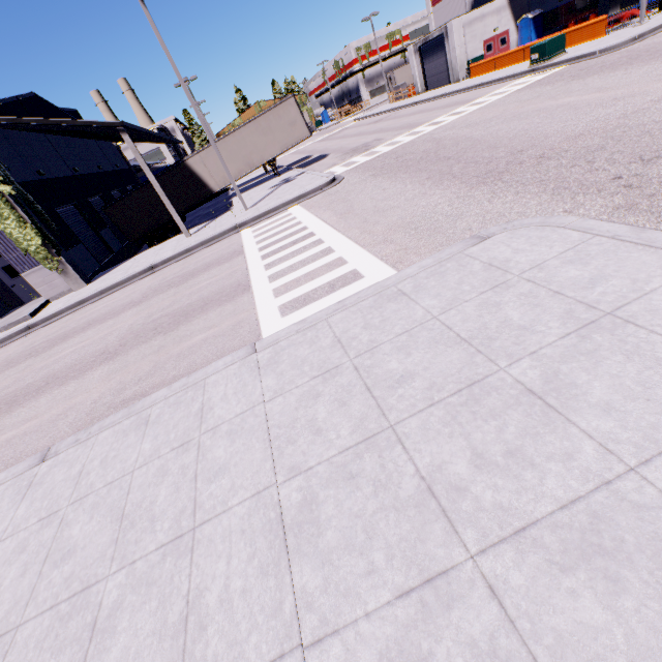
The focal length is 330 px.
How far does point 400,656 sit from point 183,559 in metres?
1.98

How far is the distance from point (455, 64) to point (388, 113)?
8.20m

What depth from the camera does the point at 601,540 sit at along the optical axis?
2.02 meters

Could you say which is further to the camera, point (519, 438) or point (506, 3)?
point (506, 3)

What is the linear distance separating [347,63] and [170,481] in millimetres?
87327

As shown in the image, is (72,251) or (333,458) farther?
(72,251)

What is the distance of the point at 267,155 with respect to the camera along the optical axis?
78.3ft

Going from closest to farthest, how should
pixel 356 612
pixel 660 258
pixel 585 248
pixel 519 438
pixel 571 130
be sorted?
pixel 356 612 < pixel 519 438 < pixel 660 258 < pixel 585 248 < pixel 571 130

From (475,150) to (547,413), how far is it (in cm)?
1141

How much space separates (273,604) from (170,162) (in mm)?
66714

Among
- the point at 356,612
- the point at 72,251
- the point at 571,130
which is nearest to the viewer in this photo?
the point at 356,612

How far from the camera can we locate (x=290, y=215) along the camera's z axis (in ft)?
45.6

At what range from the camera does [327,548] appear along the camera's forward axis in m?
2.57

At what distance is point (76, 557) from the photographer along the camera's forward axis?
3389 millimetres

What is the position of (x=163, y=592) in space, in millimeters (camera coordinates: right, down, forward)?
(-1392, 2176, 2758)

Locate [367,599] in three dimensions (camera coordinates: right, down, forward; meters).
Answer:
(0.25, 1.80, 2.22)

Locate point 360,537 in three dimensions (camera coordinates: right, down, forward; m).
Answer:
(0.23, 1.59, 2.54)

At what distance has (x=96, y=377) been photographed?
7664 mm

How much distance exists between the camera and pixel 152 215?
930 inches

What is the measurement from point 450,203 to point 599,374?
6.46 m

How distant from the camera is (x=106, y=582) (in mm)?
3025

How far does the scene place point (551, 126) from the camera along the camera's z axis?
1026 cm

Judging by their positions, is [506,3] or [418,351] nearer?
[418,351]
